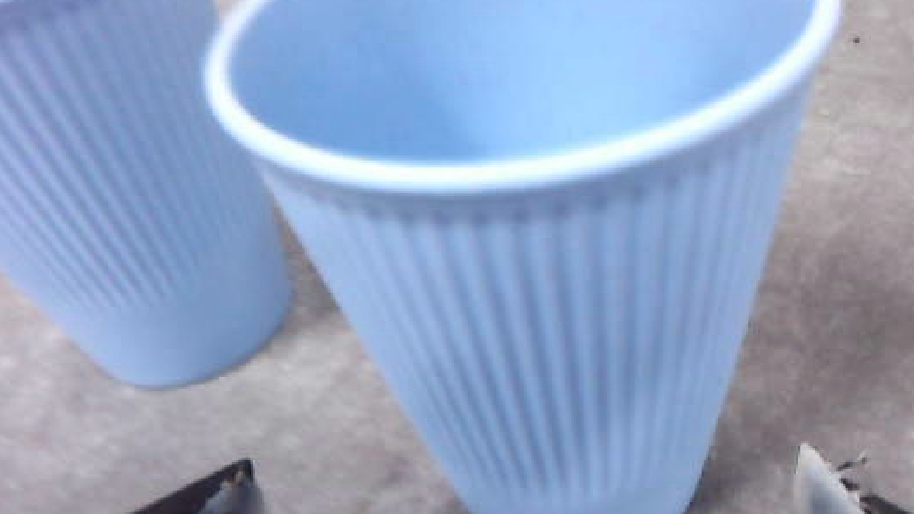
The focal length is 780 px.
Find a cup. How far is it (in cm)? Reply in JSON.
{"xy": [517, 127], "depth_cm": 15.4}
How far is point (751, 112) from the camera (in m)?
0.083
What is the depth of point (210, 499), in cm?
11.1
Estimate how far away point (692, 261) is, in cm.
9.6
